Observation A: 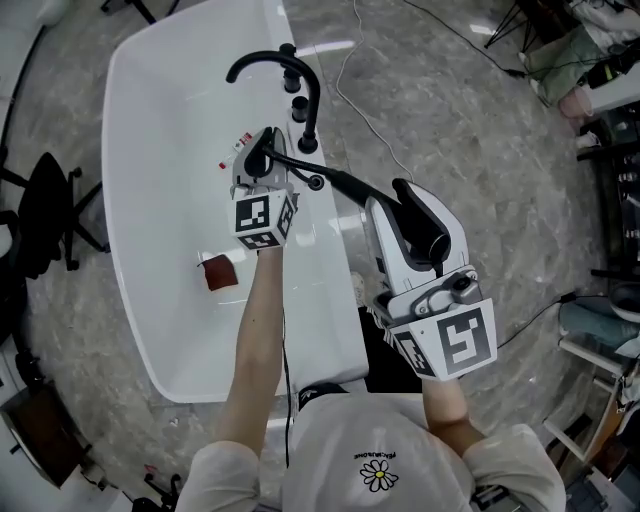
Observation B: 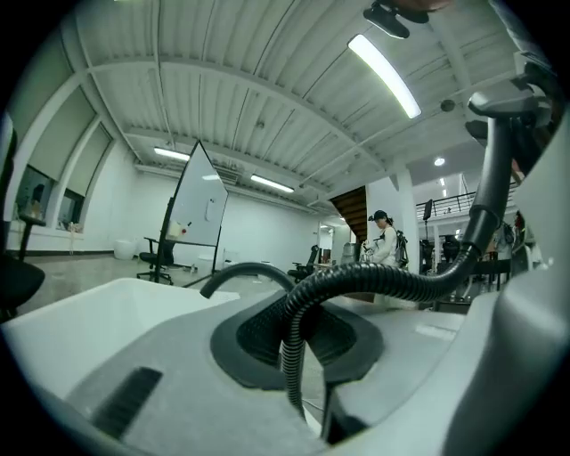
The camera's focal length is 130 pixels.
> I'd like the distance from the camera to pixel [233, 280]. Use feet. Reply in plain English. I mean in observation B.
It's about 10.0 ft away.
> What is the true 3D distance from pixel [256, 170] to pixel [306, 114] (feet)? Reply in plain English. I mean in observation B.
Approximately 7.0 ft.
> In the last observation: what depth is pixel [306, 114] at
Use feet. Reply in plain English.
I'd estimate 5.0 ft.
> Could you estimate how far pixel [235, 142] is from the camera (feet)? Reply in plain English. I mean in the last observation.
Close to 7.9 ft.
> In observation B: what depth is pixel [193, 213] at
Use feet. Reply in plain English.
3.7 ft.
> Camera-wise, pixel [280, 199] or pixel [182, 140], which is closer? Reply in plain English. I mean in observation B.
pixel [182, 140]
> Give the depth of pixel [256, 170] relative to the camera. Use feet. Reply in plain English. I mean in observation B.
Roughly 11.0 ft.
